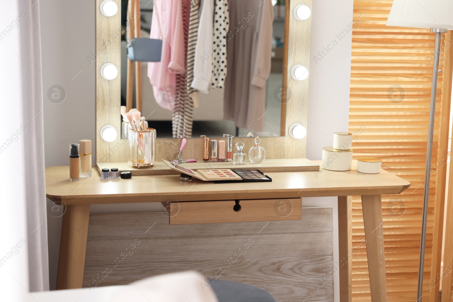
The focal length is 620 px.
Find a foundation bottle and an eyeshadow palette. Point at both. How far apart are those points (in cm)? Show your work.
Foundation bottle: at (85, 158), depth ~ 179.1 cm
Eyeshadow palette: at (219, 174), depth ~ 181.6 cm
Difference across the image ~ 38.9 cm
Depth difference = 181.6 - 179.1 = 2.5 cm
Total distance = sqrt(difference across the image**2 + depth difference**2) = sqrt(38.9**2 + 2.5**2) = 39.0 cm
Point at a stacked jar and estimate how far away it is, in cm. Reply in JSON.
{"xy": [338, 153], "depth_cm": 193.4}
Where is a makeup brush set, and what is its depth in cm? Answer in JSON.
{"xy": [138, 138], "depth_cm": 185.5}
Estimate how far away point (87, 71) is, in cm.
194.7
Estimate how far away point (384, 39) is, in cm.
222.6
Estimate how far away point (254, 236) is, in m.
2.104
